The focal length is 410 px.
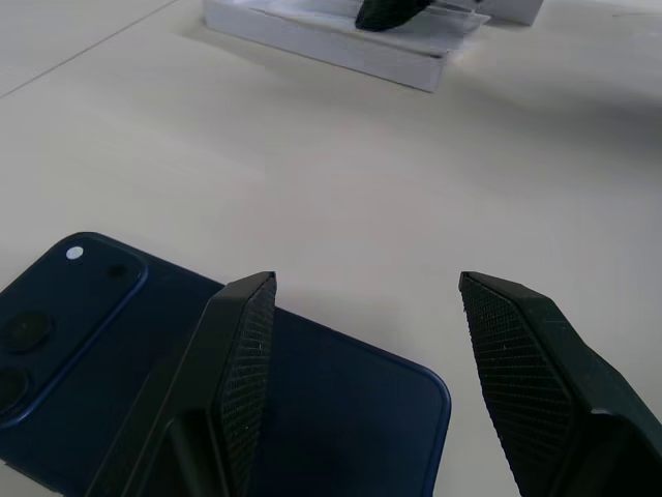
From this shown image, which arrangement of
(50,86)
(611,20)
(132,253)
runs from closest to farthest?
(132,253) → (50,86) → (611,20)

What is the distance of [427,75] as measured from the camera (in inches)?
9.68

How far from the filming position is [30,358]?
0.414 ft

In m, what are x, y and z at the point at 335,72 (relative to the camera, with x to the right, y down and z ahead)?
(0.003, -0.112, 0.255)

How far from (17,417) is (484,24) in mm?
363

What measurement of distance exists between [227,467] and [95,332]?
0.312 feet

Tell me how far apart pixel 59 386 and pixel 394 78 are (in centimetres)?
23.0

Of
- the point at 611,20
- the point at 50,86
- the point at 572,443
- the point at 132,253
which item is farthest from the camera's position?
the point at 611,20

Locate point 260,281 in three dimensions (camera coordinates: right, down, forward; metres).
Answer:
(-0.016, 0.007, 0.094)

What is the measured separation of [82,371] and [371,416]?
9.1cm

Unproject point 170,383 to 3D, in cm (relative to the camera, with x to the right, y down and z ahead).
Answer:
(-2.5, 2.0, 6.2)

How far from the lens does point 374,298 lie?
0.15 m

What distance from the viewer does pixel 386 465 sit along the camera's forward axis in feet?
0.36

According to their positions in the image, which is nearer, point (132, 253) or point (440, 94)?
point (132, 253)

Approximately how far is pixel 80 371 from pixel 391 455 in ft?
0.32

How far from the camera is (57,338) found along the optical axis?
0.13m

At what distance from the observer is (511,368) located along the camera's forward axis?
2.91 inches

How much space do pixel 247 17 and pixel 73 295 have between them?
0.710 ft

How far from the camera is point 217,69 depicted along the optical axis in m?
0.25

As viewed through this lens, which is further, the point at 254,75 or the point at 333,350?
the point at 254,75

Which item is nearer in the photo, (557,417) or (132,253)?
(557,417)

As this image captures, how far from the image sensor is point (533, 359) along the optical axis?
0.07 m

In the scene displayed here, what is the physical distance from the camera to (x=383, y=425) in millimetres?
117
